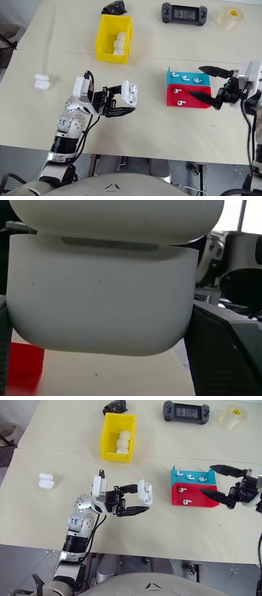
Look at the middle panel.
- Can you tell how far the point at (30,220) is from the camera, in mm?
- It's roughly 77 millimetres from the lens.
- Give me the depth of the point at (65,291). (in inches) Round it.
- Roughly 3 inches from the viewpoint.
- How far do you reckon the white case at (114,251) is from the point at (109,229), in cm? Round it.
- Approximately 1 centimetre.
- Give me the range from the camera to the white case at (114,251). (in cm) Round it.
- Somewhere near 9 centimetres.
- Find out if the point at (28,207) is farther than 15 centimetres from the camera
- No
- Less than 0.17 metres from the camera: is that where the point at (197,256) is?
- Yes
